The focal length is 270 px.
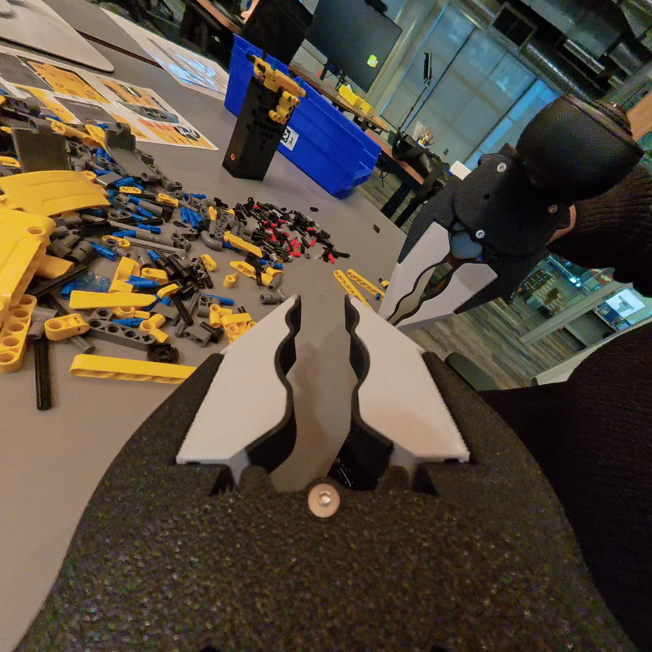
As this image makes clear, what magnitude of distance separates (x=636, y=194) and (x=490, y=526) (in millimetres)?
314

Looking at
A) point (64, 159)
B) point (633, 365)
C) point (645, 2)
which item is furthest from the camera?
point (645, 2)

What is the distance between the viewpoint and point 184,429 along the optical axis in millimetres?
69

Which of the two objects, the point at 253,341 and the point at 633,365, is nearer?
the point at 253,341

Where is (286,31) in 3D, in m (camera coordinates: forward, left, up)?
(1.699, 0.244, 1.828)

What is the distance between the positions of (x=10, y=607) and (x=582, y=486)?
27.4 centimetres

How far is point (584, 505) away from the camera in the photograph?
16.5 centimetres

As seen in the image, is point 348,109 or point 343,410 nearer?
point 343,410

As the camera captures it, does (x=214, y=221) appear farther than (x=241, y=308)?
Yes

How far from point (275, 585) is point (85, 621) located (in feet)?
0.087

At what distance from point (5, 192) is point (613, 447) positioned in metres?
0.387

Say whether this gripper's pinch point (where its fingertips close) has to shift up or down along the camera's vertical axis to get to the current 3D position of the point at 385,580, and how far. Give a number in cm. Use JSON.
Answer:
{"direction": "down", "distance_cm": 5.4}

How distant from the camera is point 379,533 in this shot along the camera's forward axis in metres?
0.047

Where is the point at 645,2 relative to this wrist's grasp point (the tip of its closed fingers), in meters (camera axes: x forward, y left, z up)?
(2.345, -2.913, 2.942)

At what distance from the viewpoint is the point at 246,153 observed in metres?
0.340

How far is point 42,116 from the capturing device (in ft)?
0.710

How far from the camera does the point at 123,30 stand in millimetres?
473

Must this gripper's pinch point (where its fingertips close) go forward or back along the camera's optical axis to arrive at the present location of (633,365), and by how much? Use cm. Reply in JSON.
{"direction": "forward", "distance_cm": 4.7}

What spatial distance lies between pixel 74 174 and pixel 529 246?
1.024 feet

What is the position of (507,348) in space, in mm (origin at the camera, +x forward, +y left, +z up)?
(2987, -1978, -243)

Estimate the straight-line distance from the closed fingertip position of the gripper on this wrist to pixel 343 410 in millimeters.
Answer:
99

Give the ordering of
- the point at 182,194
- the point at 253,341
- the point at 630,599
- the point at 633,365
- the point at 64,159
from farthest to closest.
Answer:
the point at 182,194, the point at 633,365, the point at 64,159, the point at 630,599, the point at 253,341

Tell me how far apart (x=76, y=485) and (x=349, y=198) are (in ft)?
2.027

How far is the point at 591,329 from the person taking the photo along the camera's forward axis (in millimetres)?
4030

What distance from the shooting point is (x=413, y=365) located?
0.089m

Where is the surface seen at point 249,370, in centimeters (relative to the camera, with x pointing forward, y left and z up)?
(8.7, 2.4, -1.4)

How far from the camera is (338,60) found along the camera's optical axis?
4.910m
